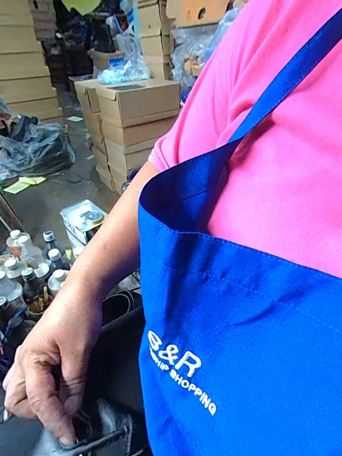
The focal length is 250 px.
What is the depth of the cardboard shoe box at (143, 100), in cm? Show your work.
Edge pixels: (99, 106), (179, 97)
Physical size ≈ 35.1 cm
Apparent size = sqrt((179 - 99)^2 + (106 - 97)^2) = 81 px
Distance = focal length * physical size / apparent size = 250 * 35.1 / 81 = 108.3 cm
